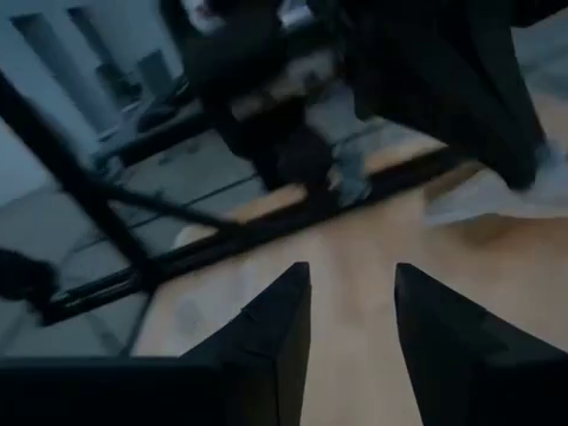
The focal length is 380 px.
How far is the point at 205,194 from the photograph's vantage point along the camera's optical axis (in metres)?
2.979

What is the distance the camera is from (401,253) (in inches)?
21.10

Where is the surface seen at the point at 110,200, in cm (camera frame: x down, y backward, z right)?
(-2.1, -68.0, -29.6)

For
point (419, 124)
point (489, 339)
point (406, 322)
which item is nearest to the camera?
point (489, 339)

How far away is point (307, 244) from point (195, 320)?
0.711ft

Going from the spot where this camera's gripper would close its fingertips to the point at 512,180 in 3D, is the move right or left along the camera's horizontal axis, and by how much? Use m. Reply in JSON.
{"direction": "right", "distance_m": 0.061}

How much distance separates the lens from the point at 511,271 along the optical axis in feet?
1.420

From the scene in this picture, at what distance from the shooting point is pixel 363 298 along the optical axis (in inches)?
19.73

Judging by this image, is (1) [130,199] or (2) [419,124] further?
(1) [130,199]

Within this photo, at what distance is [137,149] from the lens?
99.8cm

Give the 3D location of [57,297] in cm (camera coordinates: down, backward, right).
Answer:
(17.3, -81.3, -46.2)

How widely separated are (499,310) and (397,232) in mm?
201

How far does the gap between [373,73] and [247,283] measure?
20.59 inches

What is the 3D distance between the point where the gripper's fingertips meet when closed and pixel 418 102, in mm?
78

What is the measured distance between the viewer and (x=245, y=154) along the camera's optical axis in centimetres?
16.8

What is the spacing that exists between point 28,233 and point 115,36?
238.2cm

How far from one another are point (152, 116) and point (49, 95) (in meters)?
4.196

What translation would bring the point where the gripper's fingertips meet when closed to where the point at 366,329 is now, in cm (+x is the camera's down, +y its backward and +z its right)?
(12.2, -35.1, 8.2)

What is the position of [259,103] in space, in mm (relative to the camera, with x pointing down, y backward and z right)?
(-44, -156, -9)

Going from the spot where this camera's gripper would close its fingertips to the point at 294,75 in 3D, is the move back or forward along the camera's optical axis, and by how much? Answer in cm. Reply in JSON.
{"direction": "forward", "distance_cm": 4.2}

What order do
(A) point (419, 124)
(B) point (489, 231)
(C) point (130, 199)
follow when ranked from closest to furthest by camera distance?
1. (A) point (419, 124)
2. (B) point (489, 231)
3. (C) point (130, 199)

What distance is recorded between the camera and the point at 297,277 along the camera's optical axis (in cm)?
9.2

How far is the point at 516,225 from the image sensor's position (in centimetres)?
48.4

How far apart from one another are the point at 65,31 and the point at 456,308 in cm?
534.3

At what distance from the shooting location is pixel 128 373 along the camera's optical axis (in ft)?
0.116

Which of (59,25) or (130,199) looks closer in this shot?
(130,199)

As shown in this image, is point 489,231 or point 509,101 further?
point 489,231
